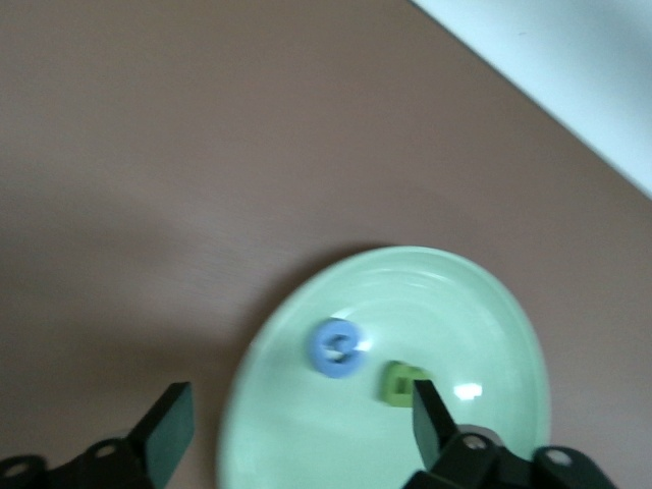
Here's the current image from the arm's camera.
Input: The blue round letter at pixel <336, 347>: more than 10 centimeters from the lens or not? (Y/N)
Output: Y.
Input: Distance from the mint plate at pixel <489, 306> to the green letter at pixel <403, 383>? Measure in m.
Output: 0.070 meters.
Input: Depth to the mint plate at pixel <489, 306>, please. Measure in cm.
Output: 23.9 centimeters.
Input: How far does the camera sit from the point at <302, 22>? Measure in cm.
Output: 22.2 centimeters.
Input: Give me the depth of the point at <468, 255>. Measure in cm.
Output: 26.0 centimeters.
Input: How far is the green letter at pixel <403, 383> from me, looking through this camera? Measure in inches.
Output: 8.9 inches.
